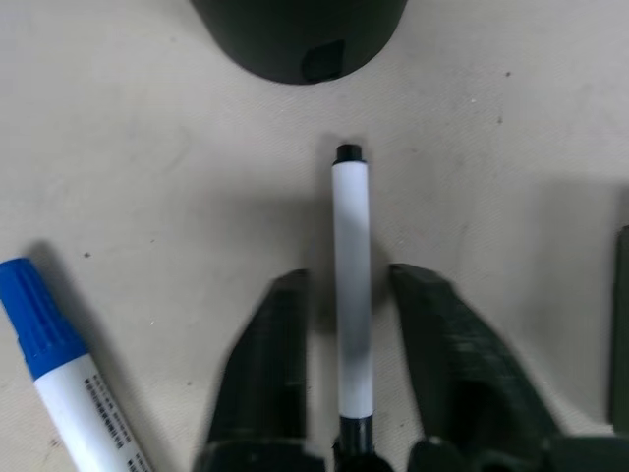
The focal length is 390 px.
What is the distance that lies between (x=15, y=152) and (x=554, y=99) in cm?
16.4

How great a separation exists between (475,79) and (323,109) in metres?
0.046

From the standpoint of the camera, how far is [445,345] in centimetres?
7.0

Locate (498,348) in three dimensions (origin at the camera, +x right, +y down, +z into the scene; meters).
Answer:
(0.033, 0.020, 0.068)

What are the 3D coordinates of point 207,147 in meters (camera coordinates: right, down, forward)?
(-0.031, -0.027, 0.114)

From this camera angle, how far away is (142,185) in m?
0.115

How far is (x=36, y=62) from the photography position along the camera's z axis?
119 mm

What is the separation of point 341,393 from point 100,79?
116mm

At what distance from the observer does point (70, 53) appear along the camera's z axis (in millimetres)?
119

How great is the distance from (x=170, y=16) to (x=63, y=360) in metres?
0.104

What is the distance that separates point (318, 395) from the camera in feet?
0.359

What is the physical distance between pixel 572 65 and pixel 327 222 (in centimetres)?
8.7

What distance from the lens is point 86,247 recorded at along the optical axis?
0.378ft

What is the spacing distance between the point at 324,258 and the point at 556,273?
0.066 metres

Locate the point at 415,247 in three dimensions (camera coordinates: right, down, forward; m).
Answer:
(0.029, 0.003, 0.111)

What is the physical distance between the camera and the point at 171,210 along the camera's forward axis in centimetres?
11.4

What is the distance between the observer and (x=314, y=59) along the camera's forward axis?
0.099 m

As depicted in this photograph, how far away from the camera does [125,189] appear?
0.115 metres
